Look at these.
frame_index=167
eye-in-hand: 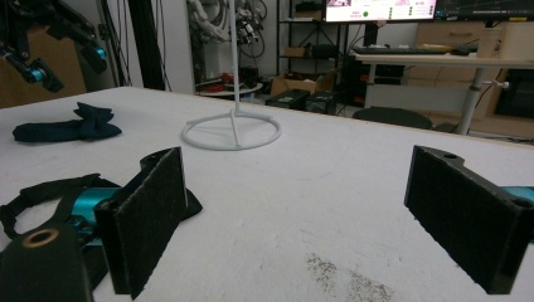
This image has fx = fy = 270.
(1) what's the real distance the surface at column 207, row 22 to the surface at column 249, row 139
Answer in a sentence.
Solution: From the surface at column 207, row 22 to the surface at column 249, row 139 it is 107.9 inches.
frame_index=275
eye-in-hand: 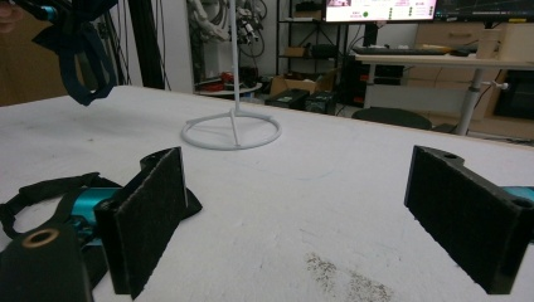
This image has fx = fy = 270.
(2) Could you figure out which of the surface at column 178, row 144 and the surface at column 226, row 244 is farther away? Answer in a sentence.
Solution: Of the surface at column 178, row 144 and the surface at column 226, row 244, the more distant from the viewpoint is the surface at column 178, row 144.
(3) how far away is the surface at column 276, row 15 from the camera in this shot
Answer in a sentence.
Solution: The surface at column 276, row 15 is at a depth of 122.4 inches.
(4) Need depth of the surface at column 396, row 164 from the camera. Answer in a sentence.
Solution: The camera sees the surface at column 396, row 164 at a depth of 11.5 inches.
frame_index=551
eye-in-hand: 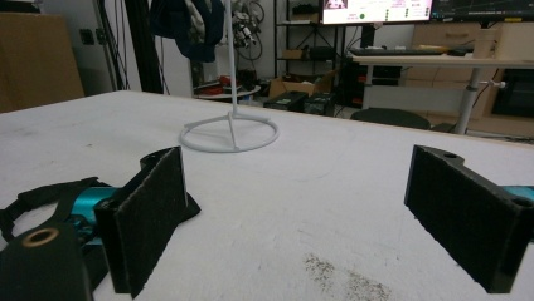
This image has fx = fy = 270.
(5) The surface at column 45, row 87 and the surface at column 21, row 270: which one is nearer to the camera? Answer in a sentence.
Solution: Looking at the surface at column 45, row 87 and the surface at column 21, row 270, what sits nearer the lens is the surface at column 21, row 270.
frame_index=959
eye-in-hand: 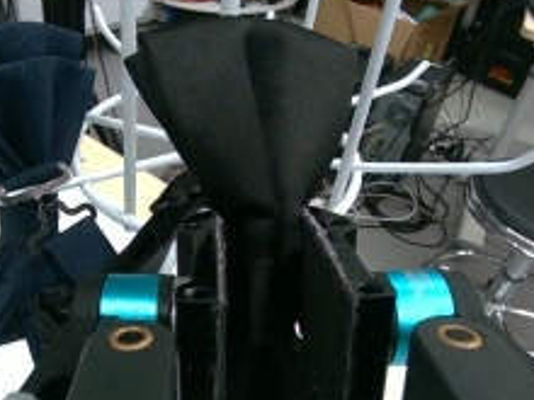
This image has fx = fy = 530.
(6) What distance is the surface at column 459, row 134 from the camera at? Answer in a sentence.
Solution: The z-distance from the camera to the surface at column 459, row 134 is 85.7 inches.
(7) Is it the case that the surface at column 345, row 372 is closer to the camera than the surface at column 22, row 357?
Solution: yes
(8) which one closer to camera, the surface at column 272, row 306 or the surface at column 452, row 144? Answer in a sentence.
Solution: Comparing how far the surface at column 272, row 306 and the surface at column 452, row 144 are from the camera, the nearer is the surface at column 272, row 306.
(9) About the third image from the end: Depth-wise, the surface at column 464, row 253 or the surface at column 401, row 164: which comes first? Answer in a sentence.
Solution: Between the surface at column 464, row 253 and the surface at column 401, row 164, the lens is nearest to the surface at column 464, row 253.
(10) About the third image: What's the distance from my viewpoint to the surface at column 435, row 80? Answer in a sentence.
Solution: From where the picture was taken, the surface at column 435, row 80 is about 85.2 inches away.
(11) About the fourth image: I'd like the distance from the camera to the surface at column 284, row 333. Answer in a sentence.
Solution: From where the picture was taken, the surface at column 284, row 333 is about 3.8 inches away.
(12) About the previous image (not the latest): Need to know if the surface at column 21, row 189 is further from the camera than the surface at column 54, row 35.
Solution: no
